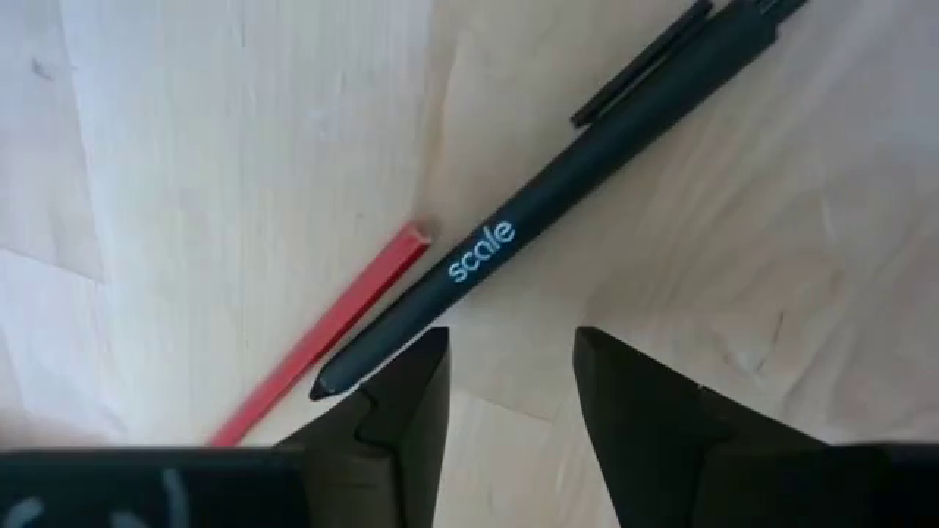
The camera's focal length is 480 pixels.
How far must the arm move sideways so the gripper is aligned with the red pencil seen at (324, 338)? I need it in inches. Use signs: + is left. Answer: 2.1
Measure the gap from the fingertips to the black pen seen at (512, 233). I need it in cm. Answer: 2.7
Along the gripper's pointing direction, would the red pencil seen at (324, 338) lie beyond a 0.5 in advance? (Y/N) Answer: Y.
